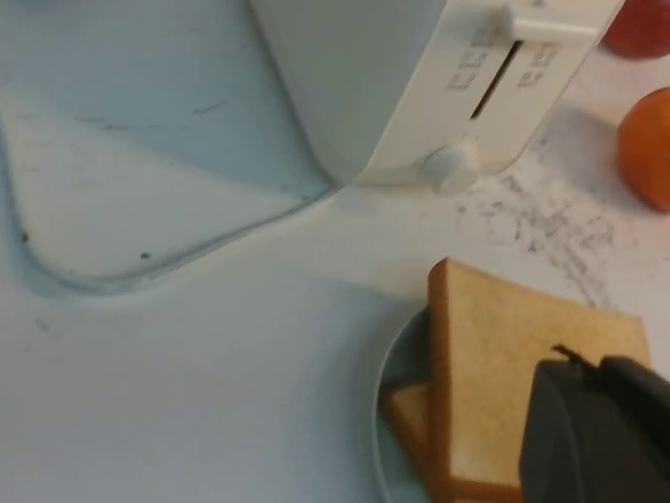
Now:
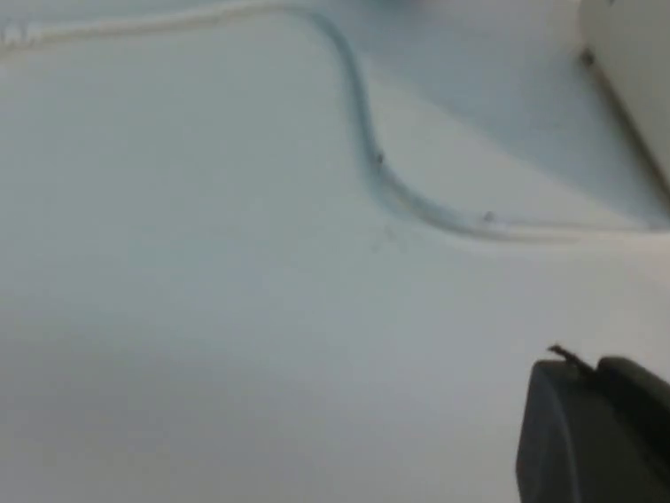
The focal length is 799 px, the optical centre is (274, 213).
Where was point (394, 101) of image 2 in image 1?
[43, 138]
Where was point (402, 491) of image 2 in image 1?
out of view
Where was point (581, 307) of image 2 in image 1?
[230, 321]
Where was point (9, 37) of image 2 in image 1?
out of view
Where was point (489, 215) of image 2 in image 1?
[143, 248]
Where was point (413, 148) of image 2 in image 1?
[64, 194]
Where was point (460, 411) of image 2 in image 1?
[111, 488]
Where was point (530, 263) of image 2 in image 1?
[182, 290]
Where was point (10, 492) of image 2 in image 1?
out of view
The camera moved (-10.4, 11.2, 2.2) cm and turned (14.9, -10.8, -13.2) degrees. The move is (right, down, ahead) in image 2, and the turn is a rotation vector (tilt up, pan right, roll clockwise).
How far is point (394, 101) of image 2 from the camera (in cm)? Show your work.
Same point in image 1: (43, 138)
Lens distortion: small
With the camera's turn undone = (43, 138) rotated by (-14.9, 10.8, 13.2) degrees = (197, 313)
Shift in y = 313 − 101 = 212 px
Pixels from centre = 313 − 213 = 100 px
Depth = (focal length × move down − pixels from centre × move ahead) / shift = (799 × 11.2 − 100 × 2.2) / 212 = (8948.8 − 220) / 212 = 8728.8 / 212 = 41.2 cm
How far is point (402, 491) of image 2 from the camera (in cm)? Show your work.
Same point in image 1: out of view, so can't triangulate
Depth by eye ≈ 24.2 cm
